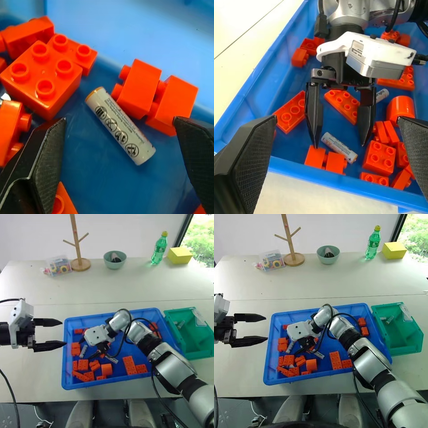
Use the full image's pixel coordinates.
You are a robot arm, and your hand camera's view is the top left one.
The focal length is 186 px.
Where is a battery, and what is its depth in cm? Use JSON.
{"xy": [119, 125], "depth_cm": 10.1}
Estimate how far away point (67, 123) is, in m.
0.11
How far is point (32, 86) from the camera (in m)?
0.09
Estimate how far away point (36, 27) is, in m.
0.11
